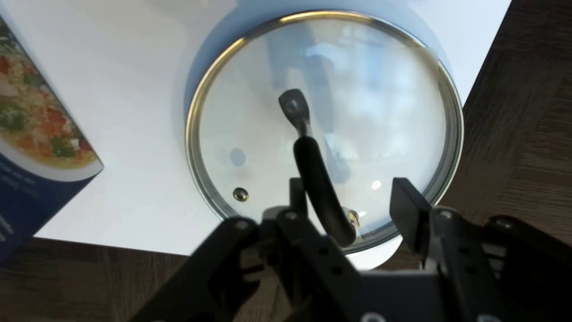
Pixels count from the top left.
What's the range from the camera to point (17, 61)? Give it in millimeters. about 173 millimeters
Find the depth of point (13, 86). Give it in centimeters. about 16.7 centimeters
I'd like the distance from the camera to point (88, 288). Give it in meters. about 1.179 meters
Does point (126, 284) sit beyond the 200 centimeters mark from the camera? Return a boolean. false
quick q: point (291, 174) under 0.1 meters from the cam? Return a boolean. false
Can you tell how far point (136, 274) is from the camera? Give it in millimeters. about 1141 millimeters
